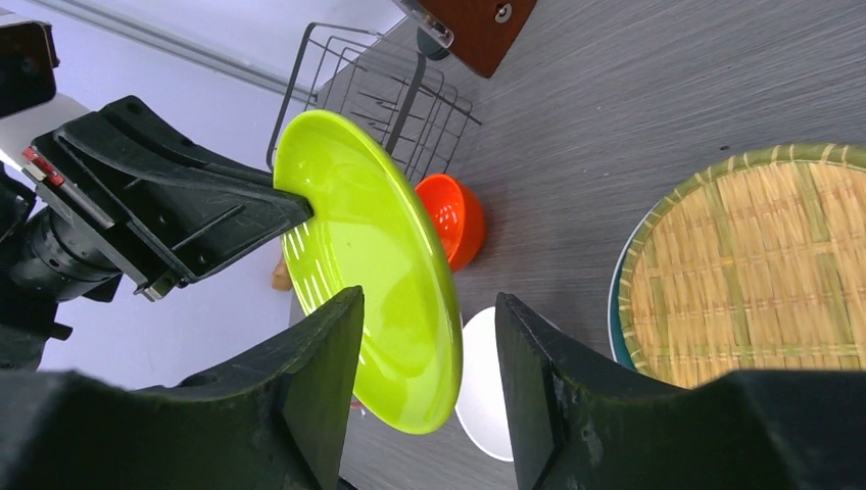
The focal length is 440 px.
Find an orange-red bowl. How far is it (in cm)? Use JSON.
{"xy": [454, 216], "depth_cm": 46.8}
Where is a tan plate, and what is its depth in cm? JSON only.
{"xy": [757, 265], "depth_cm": 26.2}
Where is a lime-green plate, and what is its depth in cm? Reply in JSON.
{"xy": [369, 265], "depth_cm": 22.6}
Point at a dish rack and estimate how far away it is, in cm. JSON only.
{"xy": [388, 83], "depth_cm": 71.6}
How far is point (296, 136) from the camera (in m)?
0.204
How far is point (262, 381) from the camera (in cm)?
6.9
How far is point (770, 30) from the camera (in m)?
0.296
